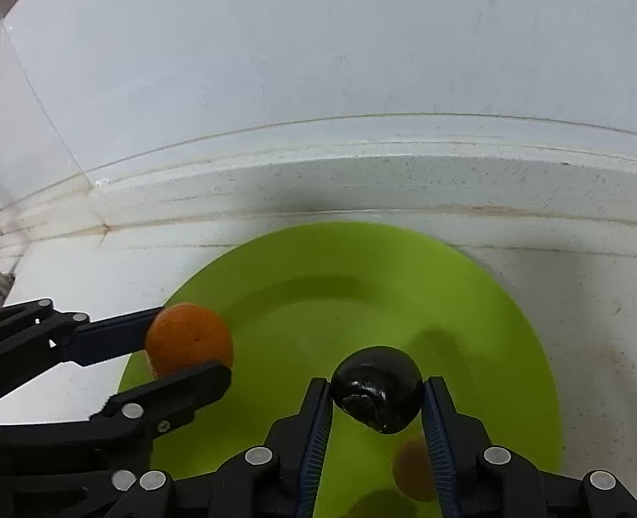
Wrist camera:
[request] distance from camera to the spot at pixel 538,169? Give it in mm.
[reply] 173
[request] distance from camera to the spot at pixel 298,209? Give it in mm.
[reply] 246
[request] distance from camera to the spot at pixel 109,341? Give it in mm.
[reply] 135
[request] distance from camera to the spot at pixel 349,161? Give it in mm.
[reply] 208
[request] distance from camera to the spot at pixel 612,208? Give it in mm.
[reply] 170
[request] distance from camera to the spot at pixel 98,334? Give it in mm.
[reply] 130
